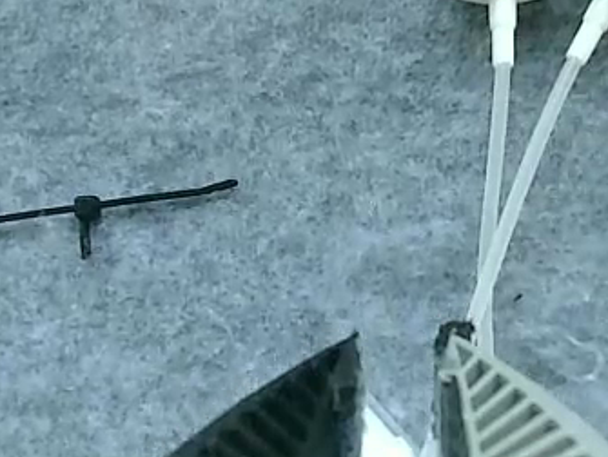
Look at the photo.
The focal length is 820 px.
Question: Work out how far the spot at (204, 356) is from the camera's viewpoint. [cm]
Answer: 17.7 cm

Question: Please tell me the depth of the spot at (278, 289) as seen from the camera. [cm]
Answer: 17.4 cm

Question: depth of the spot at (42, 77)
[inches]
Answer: 7.7 in

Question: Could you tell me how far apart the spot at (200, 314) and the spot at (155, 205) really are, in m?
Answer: 0.026 m

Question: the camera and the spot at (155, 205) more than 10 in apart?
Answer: nope

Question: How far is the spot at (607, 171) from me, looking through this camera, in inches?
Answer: 6.2 in

